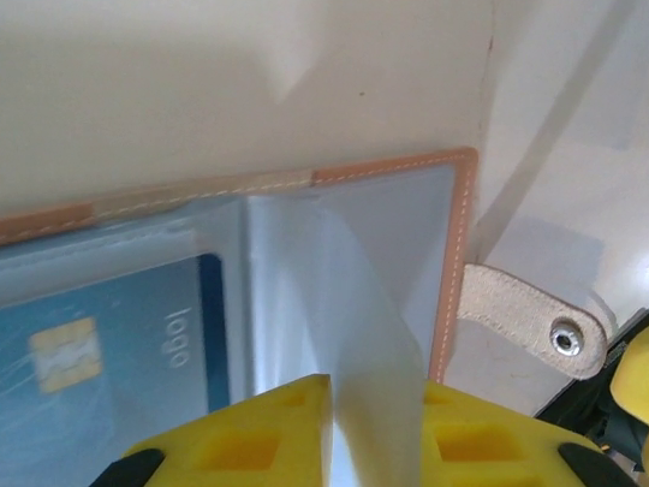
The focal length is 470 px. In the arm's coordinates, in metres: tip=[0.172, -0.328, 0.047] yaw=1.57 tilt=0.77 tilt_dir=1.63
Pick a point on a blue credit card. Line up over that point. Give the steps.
Blue credit card: at (91, 369)
Spot straight below the gripper: (317, 365)
Gap right in the image ~ -0.040 m
Gap up in the image ~ 0.019 m
Image right, in the arm's axes = (cos(yaw), sin(yaw)) = (cos(1.57), sin(1.57)) = (0.001, 1.000)
Image up, in the arm's axes = (-sin(yaw), cos(yaw)) = (-1.000, 0.001)
Move = gap right * image right + gap up * image up = -0.040 * (0.001, 1.000) + 0.019 * (-1.000, 0.001) = (-0.019, -0.040) m
New position = tip + move = (0.172, -0.328) + (-0.019, -0.040) = (0.153, -0.368) m
Distance to move = sqrt((-0.019)**2 + (-0.040)**2) = 0.044 m
Lined up before the move (within 0.02 m)? 0.044 >= 0.02, so no
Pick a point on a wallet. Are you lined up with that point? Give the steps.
Wallet: at (131, 313)
Spot straight below the gripper: (317, 365)
Gap right in the image ~ -0.033 m
Gap up in the image ~ 0.026 m
Image right, in the arm's axes = (cos(yaw), sin(yaw)) = (cos(1.57), sin(1.57)) = (0.001, 1.000)
Image up, in the arm's axes = (-sin(yaw), cos(yaw)) = (-1.000, 0.001)
Move = gap right * image right + gap up * image up = -0.033 * (0.001, 1.000) + 0.026 * (-1.000, 0.001) = (-0.026, -0.033) m
New position = tip + move = (0.172, -0.328) + (-0.026, -0.033) = (0.146, -0.361) m
Distance to move = sqrt((-0.026)**2 + (-0.033)**2) = 0.042 m
Lined up (within 0.02 m)? 0.042 >= 0.02, so no
